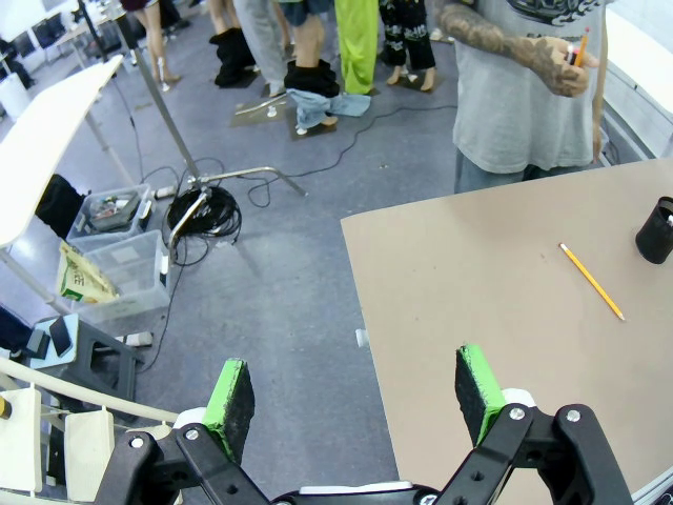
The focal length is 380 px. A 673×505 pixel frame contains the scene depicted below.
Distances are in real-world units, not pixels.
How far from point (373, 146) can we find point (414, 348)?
1764mm

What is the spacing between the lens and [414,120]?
221.2cm

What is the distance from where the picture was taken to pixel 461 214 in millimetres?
647

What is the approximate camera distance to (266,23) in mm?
2136

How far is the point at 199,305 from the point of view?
1.665 meters

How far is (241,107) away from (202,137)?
0.369 m

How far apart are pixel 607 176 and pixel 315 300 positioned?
1.208m

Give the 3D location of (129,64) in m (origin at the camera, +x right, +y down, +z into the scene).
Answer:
(-2.368, -2.209, 3.542)

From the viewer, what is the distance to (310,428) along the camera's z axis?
4.242 ft

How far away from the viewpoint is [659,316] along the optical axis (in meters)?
0.475

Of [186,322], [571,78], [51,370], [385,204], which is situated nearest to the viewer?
[571,78]

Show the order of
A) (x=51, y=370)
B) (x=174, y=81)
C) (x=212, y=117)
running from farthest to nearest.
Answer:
(x=174, y=81), (x=212, y=117), (x=51, y=370)

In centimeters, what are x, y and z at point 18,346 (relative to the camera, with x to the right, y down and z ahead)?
(-159.5, 45.0, 139.7)

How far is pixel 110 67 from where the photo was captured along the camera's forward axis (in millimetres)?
1429

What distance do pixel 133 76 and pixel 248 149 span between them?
8.080 feet

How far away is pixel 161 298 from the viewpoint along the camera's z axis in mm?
1643

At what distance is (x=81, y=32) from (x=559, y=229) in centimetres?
497.4

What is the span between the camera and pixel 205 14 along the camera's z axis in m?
4.210

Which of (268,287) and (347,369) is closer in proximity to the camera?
(347,369)

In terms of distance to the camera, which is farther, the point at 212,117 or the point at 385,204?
the point at 212,117

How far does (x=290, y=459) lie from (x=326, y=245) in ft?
3.104

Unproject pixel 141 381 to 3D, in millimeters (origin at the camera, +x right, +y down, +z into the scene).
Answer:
(-862, 551, 1479)

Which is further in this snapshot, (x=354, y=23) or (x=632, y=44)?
(x=354, y=23)
